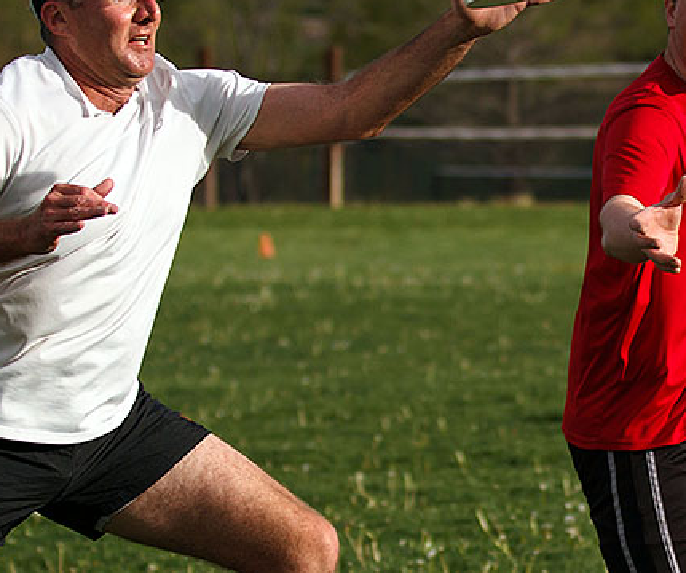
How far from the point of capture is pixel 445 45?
493 centimetres

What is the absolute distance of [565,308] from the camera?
18151 mm

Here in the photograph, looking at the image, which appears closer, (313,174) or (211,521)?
(211,521)

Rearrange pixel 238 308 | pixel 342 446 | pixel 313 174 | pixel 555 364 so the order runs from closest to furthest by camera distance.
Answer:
pixel 342 446 < pixel 555 364 < pixel 238 308 < pixel 313 174

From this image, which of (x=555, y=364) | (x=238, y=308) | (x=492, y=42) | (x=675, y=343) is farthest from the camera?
(x=492, y=42)

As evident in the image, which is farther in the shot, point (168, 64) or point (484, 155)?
point (484, 155)

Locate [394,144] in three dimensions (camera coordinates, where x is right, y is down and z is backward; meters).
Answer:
(1.26, -3.44, -48.35)

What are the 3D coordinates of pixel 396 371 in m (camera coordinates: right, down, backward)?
(0.38, 0.60, -14.11)

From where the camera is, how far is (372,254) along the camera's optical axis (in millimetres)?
26175

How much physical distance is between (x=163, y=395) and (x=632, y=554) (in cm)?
907

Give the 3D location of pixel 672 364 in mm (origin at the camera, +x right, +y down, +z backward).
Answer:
(745, 176, -4465)

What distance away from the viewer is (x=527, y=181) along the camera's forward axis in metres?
50.6

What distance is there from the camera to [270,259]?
2546 cm

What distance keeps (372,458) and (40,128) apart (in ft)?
19.9

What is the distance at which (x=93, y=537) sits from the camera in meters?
5.13

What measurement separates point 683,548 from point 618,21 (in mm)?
60886

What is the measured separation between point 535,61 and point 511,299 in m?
42.7

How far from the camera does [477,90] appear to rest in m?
54.7

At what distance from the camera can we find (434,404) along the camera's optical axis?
12.3m

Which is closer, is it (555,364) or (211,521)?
(211,521)

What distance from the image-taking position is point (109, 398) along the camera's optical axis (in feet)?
15.9

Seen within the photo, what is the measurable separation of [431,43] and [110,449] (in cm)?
127

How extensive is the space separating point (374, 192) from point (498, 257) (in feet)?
78.7
